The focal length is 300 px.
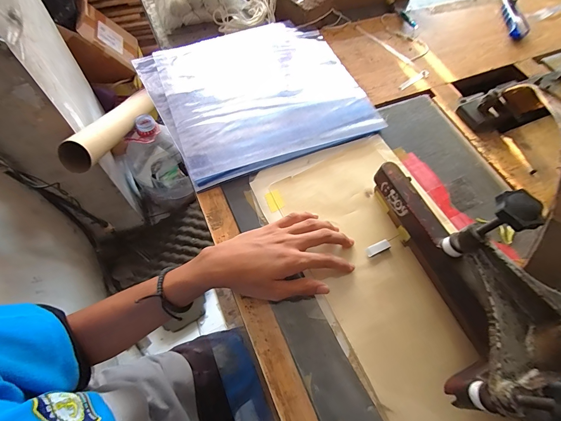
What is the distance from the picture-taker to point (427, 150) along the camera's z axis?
19.02 inches

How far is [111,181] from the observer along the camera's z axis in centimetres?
100.1

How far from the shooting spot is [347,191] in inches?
16.82

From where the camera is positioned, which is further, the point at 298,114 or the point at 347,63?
the point at 347,63

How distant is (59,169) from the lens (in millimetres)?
888

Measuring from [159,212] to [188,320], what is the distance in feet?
1.60

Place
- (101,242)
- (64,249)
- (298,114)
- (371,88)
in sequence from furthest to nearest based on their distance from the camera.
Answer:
(101,242) > (64,249) > (371,88) > (298,114)

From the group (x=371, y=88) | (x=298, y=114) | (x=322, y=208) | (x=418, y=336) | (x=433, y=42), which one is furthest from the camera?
(x=433, y=42)

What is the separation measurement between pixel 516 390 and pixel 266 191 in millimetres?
319

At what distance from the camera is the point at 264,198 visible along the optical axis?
41.4cm

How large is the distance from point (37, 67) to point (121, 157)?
0.53 metres

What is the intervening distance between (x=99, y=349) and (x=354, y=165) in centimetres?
41.9

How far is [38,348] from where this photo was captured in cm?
31.6

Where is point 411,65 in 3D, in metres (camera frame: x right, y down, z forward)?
(0.255, -0.281, 0.587)

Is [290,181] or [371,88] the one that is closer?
[290,181]

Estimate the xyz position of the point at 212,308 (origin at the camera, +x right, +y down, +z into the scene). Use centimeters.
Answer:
(-26.6, 38.1, 117.6)

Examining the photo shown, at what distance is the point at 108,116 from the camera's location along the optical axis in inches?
36.36

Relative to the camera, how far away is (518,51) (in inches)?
24.82

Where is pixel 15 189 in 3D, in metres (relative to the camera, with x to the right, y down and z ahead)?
(-0.727, -0.058, 0.831)

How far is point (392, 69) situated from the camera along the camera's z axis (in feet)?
1.88

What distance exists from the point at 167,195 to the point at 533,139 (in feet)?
3.56

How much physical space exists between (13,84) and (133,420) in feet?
2.40

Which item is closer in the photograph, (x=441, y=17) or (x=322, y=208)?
(x=322, y=208)
